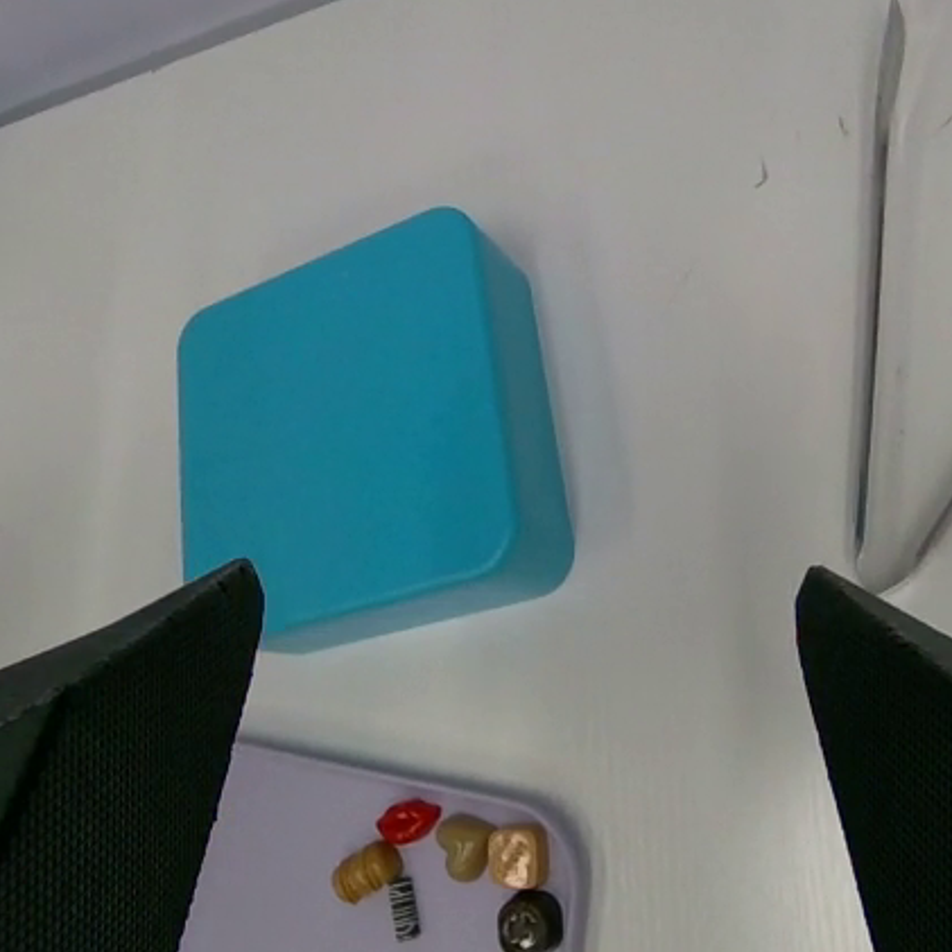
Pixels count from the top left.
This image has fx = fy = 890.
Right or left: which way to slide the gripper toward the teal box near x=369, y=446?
left
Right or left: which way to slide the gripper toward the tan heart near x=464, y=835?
left
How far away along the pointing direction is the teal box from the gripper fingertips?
188 mm
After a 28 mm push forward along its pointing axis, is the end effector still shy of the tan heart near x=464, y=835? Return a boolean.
true
